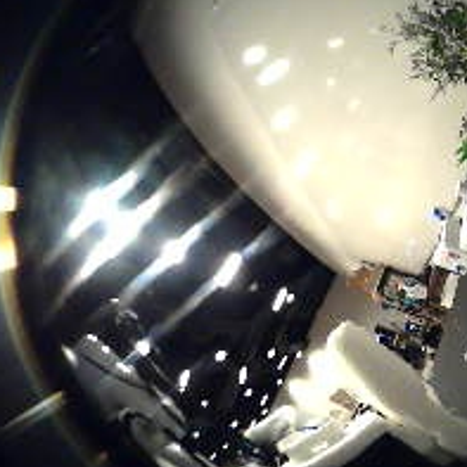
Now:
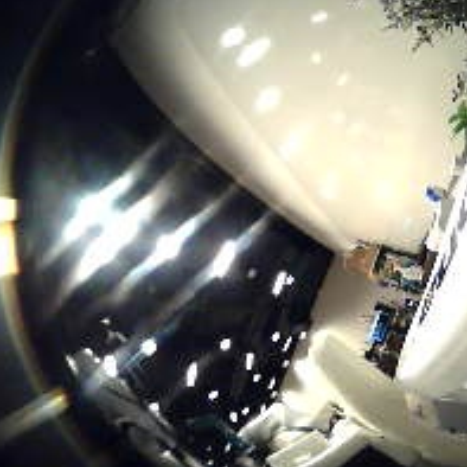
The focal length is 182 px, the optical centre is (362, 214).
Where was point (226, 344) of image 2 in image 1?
[221, 356]
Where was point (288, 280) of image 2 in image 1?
[287, 298]
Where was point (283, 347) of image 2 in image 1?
[278, 364]
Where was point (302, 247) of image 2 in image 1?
[304, 265]
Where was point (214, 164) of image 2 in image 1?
[224, 177]
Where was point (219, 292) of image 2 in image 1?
[220, 304]
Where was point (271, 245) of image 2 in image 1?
[274, 260]
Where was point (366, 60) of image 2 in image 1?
[382, 95]
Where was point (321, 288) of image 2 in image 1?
[320, 308]
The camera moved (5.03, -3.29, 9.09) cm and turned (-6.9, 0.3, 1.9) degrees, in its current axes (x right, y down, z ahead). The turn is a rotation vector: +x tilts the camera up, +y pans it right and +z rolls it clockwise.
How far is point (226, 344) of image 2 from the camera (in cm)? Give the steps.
Same point in image 1: (221, 356)
Lens distortion: too large to triangulate
Depth ≈ 292.9 cm
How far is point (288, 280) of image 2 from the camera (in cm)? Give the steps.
Same point in image 1: (287, 298)
Lens distortion: too large to triangulate
Depth ≈ 470.2 cm
